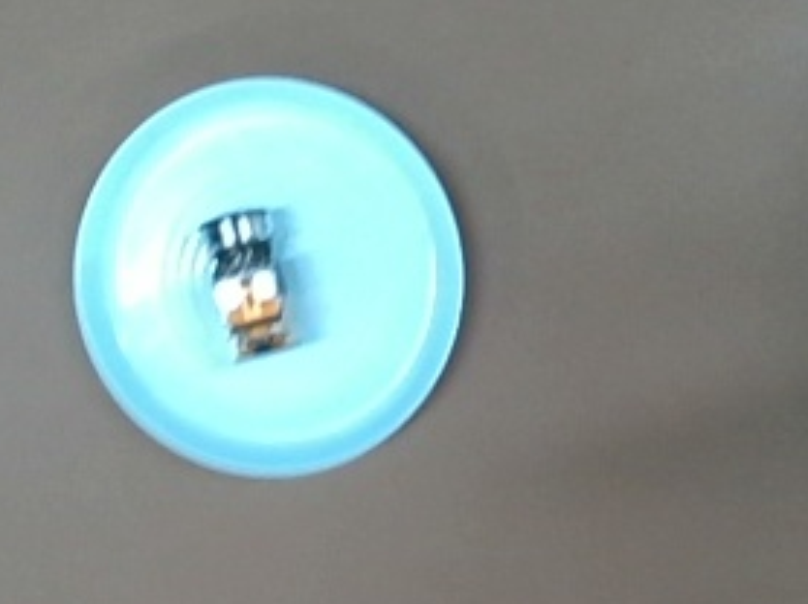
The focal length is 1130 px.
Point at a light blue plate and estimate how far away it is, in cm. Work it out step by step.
Location: (367, 236)
Endpoints: (268, 79), (268, 474)
Span in pixels = 474 - 79 = 395 px
Physical span ~ 18.6 cm
Distance = focal length * physical span / span in pixels = 1130 * 18.6 / 395 = 53.2 cm
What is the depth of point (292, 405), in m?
0.556
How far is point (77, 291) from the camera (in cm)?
53.2
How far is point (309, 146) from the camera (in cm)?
52.8
